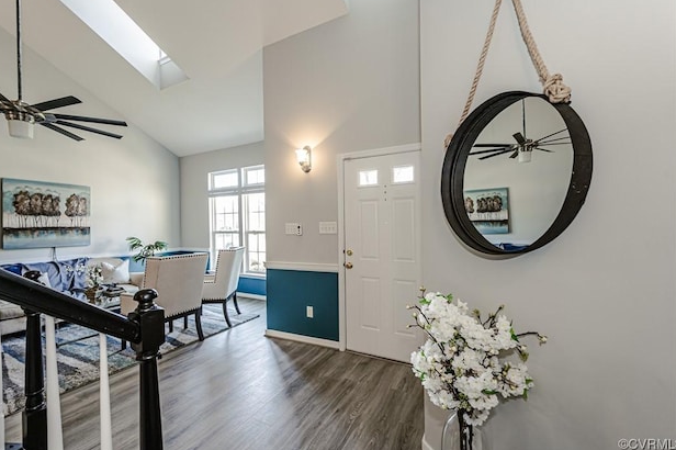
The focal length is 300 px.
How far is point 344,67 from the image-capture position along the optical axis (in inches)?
120

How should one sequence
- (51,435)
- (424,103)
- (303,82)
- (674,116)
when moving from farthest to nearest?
1. (303,82)
2. (424,103)
3. (674,116)
4. (51,435)

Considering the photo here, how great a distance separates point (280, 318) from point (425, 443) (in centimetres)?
211

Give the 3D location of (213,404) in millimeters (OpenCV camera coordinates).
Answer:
(-896, 1288, 2119)

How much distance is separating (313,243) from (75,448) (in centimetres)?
227

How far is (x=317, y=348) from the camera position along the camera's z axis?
123 inches

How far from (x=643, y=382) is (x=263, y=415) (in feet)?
6.50

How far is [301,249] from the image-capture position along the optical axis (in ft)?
10.9

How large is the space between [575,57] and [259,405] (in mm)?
2619

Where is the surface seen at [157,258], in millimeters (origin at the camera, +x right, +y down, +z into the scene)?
(-1743, 323, 2837)

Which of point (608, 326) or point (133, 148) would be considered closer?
point (608, 326)

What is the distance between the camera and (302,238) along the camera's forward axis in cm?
332

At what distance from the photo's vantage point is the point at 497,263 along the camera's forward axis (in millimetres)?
1328

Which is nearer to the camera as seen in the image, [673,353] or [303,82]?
[673,353]

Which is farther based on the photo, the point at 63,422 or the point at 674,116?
the point at 63,422

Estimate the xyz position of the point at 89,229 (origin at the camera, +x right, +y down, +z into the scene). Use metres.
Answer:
(-4.13, 0.08, 4.88)

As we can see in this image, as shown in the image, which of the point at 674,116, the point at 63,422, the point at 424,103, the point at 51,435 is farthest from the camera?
the point at 63,422

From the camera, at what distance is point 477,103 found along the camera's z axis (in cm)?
138

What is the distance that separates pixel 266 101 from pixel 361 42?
127cm

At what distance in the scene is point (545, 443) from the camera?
3.96 ft

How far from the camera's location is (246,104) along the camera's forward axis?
4564 mm

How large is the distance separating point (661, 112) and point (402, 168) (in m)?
1.88

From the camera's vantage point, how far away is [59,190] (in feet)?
14.8
